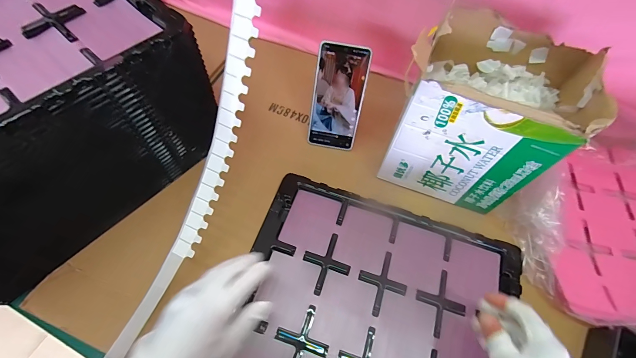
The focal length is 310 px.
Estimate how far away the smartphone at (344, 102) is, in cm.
49.5
